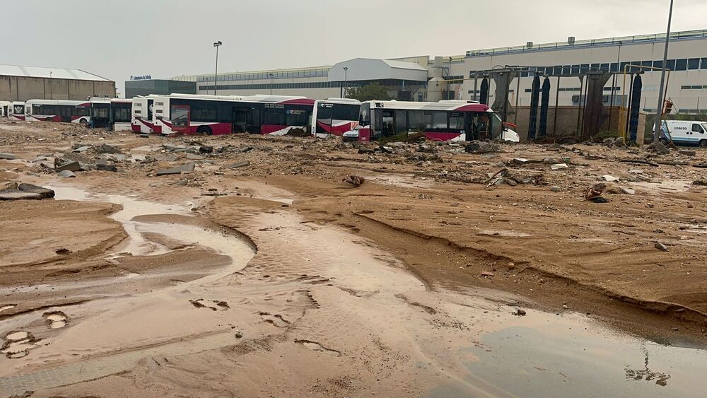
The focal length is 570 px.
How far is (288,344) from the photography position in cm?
530

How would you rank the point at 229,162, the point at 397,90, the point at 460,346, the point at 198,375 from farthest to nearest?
the point at 397,90 > the point at 229,162 > the point at 460,346 > the point at 198,375

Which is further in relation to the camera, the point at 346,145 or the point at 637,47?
the point at 637,47

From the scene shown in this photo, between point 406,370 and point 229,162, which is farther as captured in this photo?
point 229,162

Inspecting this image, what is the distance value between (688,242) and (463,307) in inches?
170

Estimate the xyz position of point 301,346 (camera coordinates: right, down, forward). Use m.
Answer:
(-0.48, 1.37, 5.27)

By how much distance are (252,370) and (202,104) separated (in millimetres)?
33651

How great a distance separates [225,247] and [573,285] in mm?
5206

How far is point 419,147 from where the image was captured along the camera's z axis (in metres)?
26.8

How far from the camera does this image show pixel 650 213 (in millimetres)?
11148

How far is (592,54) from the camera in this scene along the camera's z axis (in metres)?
61.6

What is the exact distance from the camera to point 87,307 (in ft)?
20.0

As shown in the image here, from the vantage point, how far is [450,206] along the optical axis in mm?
11773

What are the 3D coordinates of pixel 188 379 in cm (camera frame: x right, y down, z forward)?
(-130, 143, 450)

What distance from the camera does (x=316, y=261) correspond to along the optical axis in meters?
8.20

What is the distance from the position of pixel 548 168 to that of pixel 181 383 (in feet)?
55.3

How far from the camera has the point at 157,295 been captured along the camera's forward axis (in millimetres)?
6625

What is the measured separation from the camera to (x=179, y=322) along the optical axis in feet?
19.0

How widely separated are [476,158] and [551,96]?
1774 inches

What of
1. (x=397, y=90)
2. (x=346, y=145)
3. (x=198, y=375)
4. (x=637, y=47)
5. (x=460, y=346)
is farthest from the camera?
(x=397, y=90)

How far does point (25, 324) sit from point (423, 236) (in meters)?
5.80

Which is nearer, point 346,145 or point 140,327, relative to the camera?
point 140,327

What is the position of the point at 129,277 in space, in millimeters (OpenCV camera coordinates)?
(-2862, 1004, 7293)
